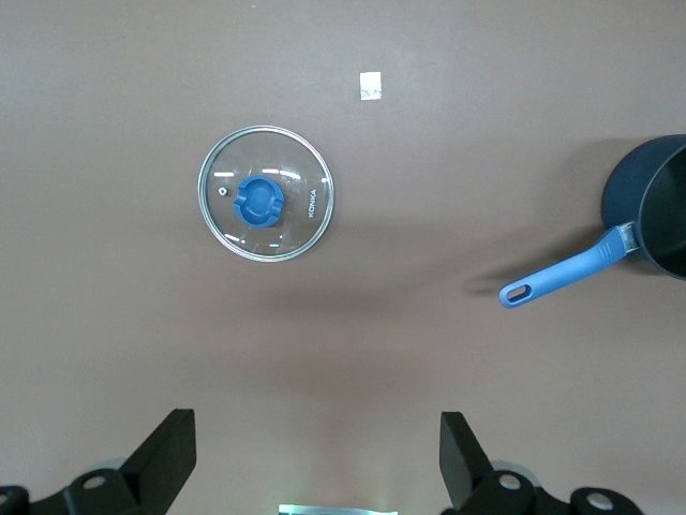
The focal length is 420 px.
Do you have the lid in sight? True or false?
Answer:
True
